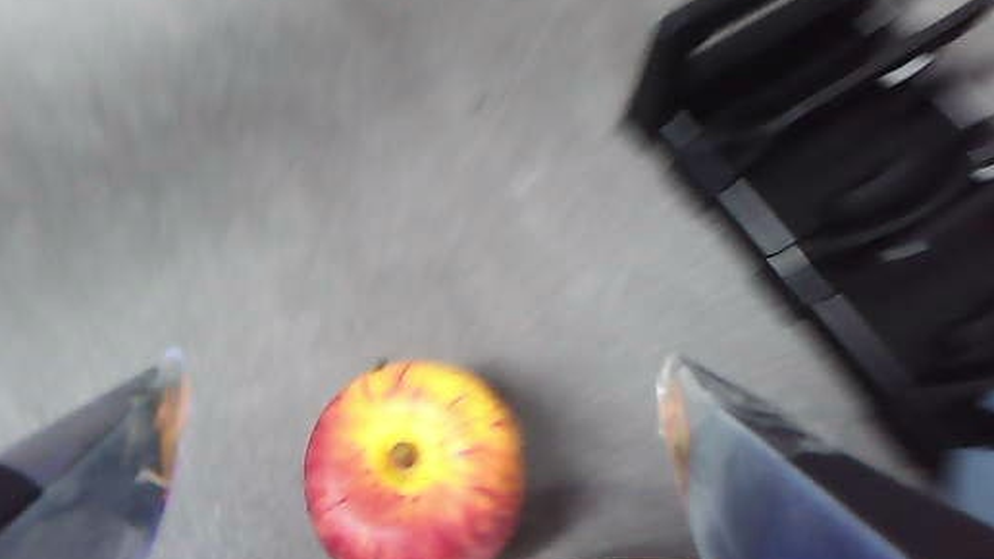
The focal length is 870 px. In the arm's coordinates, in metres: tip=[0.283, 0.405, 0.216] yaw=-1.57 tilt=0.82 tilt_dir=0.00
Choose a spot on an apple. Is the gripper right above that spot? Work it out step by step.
Apple: pixel (413, 473)
Going straight down, the gripper lands at: (422, 498)
Gap right in the image ~ -0.003 m
Gap up in the image ~ 0.007 m
Image right, in the arm's axes = (cos(yaw), sin(yaw)) = (cos(-1.57), sin(-1.57)) = (0.001, -1.000)
Image up, in the arm's axes = (-sin(yaw), cos(yaw)) = (1.000, 0.001)
Move = gap right * image right + gap up * image up = -0.003 * (0.001, -1.000) + 0.007 * (1.000, 0.001) = (0.007, 0.003) m
New position = tip + move = (0.283, 0.405) + (0.007, 0.003) = (0.290, 0.408) m
Distance to move = sqrt(0.007**2 + 0.003**2) = 0.008 m
Lined up (within 0.02 m)? 0.008 < 0.02, so yes
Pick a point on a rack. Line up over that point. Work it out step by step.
Rack: pixel (837, 201)
Going straight down, the gripper lands at: (422, 498)
Gap right in the image ~ 0.155 m
Gap up in the image ~ 0.114 m
Image right, in the arm's axes = (cos(yaw), sin(yaw)) = (cos(-1.57), sin(-1.57)) = (0.001, -1.000)
Image up, in the arm's axes = (-sin(yaw), cos(yaw)) = (1.000, 0.001)
Move = gap right * image right + gap up * image up = 0.155 * (0.001, -1.000) + 0.114 * (1.000, 0.001) = (0.114, -0.155) m
New position = tip + move = (0.283, 0.405) + (0.114, -0.155) = (0.397, 0.250) m
Distance to move = sqrt(0.114**2 + (-0.155)**2) = 0.192 m
Lined up before moving (within 0.02 m)? 0.192 >= 0.02, so no
